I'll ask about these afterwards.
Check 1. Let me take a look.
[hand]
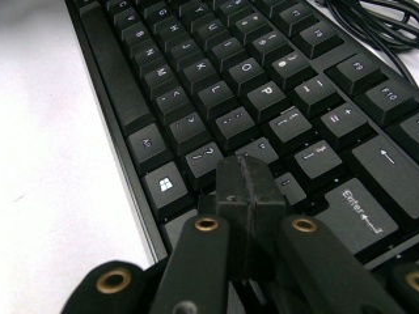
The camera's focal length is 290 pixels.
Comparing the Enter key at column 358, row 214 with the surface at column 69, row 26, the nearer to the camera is the Enter key at column 358, row 214.
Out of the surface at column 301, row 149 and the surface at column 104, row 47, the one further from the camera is the surface at column 104, row 47.
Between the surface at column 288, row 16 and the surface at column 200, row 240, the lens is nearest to the surface at column 200, row 240.
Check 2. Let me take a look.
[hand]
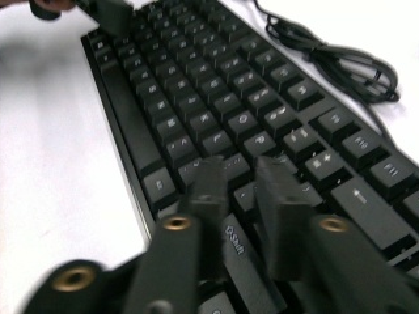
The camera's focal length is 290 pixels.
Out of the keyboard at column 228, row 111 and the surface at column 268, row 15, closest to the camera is the keyboard at column 228, row 111.
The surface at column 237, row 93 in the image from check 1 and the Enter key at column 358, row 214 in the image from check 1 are 74mm apart.
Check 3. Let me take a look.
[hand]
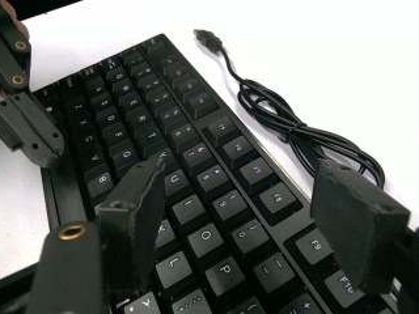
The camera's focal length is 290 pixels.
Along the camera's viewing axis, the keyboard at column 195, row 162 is 163mm out.
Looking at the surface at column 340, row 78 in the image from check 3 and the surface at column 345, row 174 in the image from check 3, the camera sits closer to the surface at column 345, row 174 in the image from check 3.
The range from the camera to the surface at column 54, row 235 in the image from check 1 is 138mm.
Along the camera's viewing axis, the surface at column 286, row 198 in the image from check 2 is 75mm out.
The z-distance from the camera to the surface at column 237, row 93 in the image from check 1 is 137mm.
